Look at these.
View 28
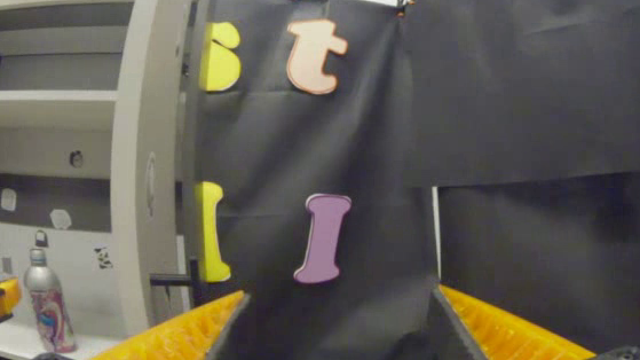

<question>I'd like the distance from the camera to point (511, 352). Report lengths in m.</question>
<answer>0.092 m</answer>
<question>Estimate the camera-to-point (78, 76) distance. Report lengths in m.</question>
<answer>0.583 m</answer>
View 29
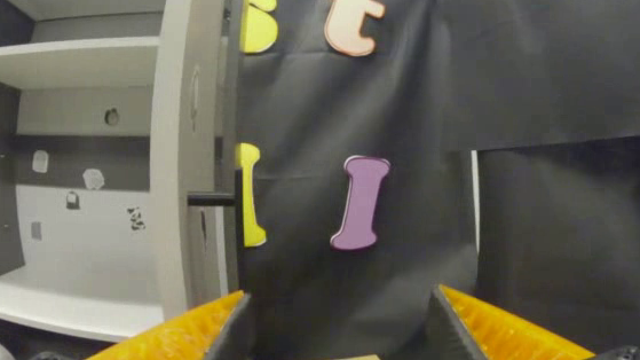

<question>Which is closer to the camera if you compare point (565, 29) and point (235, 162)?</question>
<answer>Point (235, 162)</answer>
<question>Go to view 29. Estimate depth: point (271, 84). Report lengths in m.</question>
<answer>0.939 m</answer>
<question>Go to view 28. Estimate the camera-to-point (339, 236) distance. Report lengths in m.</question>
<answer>1.056 m</answer>
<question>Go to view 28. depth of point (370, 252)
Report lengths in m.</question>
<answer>1.085 m</answer>
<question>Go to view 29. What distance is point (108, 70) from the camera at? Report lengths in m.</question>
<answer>0.487 m</answer>
